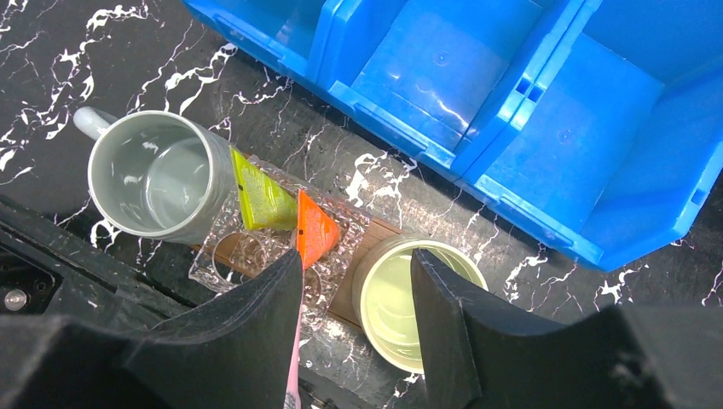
### Tell me the gap between the fingertips and the blue bin at 596,170.
Around 34.4 cm.

### Tell me the gap between the fingertips and the handle at 91,119.
Around 24.0 cm.

